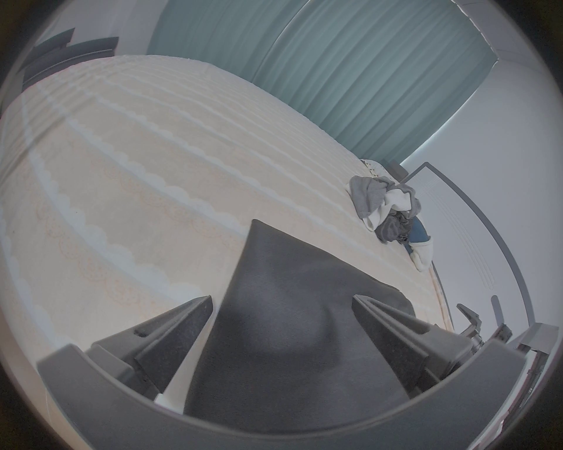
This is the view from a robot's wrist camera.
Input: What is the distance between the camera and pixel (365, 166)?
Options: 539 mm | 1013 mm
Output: 1013 mm
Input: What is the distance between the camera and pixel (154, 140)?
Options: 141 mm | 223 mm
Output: 141 mm
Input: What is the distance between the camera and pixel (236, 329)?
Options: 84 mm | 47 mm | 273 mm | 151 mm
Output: 84 mm
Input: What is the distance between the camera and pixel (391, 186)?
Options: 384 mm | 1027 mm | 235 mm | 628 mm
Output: 384 mm
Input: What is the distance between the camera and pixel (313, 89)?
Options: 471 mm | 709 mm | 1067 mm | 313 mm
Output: 1067 mm
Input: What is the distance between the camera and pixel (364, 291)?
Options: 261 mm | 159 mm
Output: 159 mm
